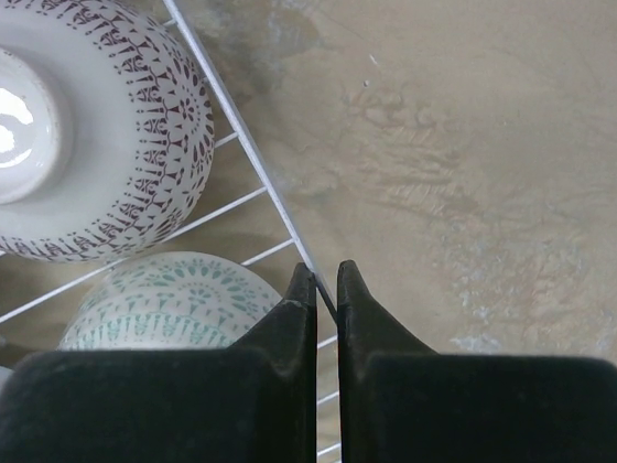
[INFO] shallower of the surface at x=469, y=34 and the surface at x=120, y=43: The surface at x=120, y=43
[INFO] shallower of the surface at x=132, y=211 and the surface at x=247, y=211: The surface at x=132, y=211
[INFO] shallower of the surface at x=183, y=239 and the surface at x=177, y=302: The surface at x=177, y=302
[INFO] depth to the surface at x=485, y=142: 236mm
